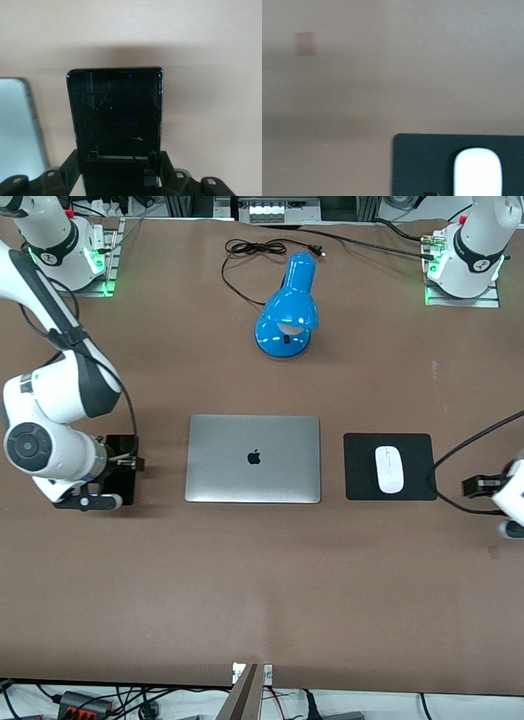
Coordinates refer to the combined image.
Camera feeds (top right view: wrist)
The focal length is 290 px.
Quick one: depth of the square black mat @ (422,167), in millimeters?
Close to 391 mm.
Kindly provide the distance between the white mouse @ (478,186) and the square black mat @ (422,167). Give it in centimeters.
Looks like 7.2 cm.
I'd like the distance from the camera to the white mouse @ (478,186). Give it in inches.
Roughly 15.0 in.
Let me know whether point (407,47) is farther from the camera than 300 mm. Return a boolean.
true
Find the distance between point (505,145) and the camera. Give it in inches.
15.3 in from the camera.
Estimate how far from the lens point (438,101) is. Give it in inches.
It's 14.6 in away.
